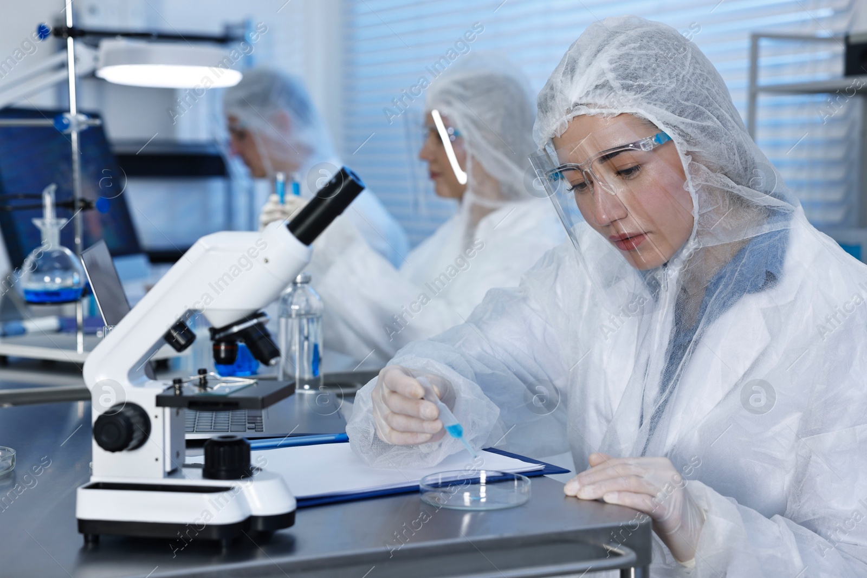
Operator: What's the span of the laptop at 235,420 along its longest direction, in metres?
Robot: 0.38 m
Operator: Tell me the width of the glass bottle with cap at 301,335 in the real world. In metres, please.
Robot: 0.06 m
Operator: I'd like to know which is nearer the camera: the laptop at 235,420 or the white microscope at 156,407.
Robot: The white microscope
Operator: how long the glass bottle with cap at 301,335 is, in metres?
Robot: 0.17 m
Operator: Give the true size of the white microscope at 156,407 along its longest axis. In metres, please.
Robot: 0.39 m
